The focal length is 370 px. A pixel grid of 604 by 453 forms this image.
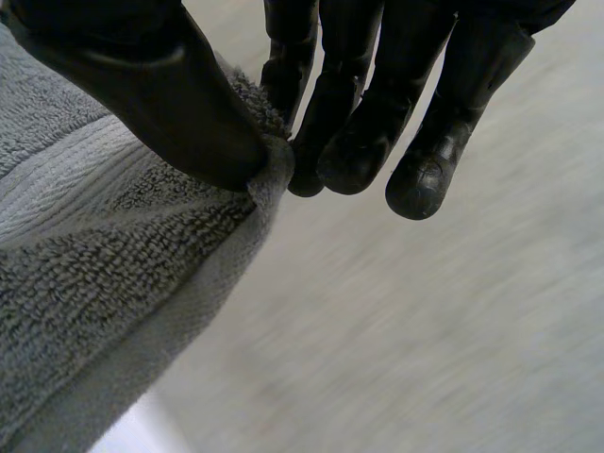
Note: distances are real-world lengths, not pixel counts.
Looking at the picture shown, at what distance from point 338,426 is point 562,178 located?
44.0cm

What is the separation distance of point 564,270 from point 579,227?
58 millimetres

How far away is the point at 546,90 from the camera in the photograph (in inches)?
19.27

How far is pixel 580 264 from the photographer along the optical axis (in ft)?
1.537

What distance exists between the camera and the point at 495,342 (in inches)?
18.76

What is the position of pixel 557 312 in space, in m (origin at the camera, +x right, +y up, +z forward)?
(0.329, -0.114, 0.468)

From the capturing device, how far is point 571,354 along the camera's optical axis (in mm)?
462

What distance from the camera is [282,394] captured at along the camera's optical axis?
512 mm

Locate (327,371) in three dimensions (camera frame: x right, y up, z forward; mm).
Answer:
(40, -202, 505)

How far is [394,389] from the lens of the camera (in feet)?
1.608

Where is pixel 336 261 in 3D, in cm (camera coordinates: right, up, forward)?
(5.2, -5.3, 51.5)

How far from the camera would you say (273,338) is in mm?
520

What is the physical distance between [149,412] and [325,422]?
0.243 m

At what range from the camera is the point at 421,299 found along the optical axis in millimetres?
494

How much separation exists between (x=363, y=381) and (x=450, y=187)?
286mm

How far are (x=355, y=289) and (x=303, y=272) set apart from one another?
75mm

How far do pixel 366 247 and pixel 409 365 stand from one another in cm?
16.5

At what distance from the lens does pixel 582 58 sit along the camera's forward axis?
486mm
